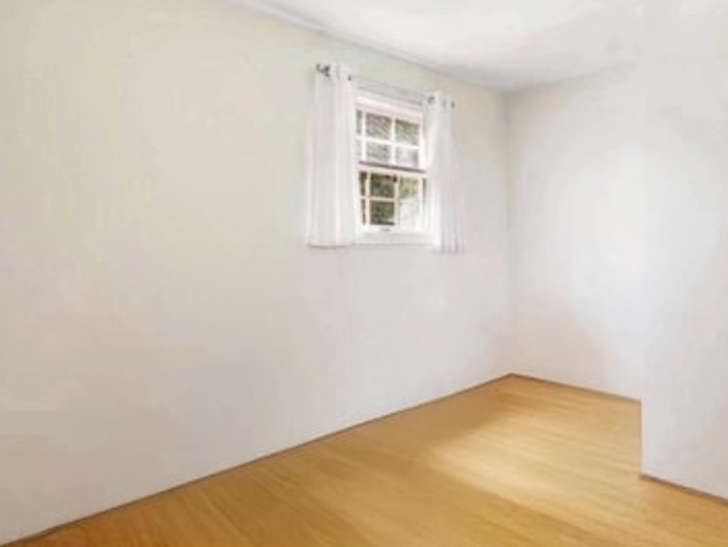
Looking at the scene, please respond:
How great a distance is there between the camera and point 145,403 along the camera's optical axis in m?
2.63

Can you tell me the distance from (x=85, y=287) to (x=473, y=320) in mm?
2617

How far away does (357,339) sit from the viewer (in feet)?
10.8

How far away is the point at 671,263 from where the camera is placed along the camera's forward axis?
209 cm

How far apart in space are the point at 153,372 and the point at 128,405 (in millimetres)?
171

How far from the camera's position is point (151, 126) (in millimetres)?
2584

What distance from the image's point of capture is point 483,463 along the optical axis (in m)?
2.58

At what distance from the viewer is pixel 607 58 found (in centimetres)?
311

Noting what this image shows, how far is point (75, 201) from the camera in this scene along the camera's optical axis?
7.98 ft

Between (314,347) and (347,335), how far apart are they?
9.5 inches

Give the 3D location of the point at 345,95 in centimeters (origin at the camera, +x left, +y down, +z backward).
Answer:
(7, -112, -304)

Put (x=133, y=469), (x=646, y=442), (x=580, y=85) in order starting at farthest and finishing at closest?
(x=580, y=85), (x=133, y=469), (x=646, y=442)

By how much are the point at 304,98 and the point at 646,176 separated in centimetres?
203

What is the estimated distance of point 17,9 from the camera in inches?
91.0

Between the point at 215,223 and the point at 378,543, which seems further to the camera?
the point at 215,223

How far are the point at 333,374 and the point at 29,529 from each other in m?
1.49

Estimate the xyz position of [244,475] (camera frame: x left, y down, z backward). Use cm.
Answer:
(58, 107, -277)

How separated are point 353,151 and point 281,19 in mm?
839

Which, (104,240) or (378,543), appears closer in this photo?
(378,543)

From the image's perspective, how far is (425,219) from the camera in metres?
3.63

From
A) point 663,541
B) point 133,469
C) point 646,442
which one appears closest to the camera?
point 663,541

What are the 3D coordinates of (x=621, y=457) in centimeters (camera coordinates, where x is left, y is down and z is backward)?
(-146, 104, -245)
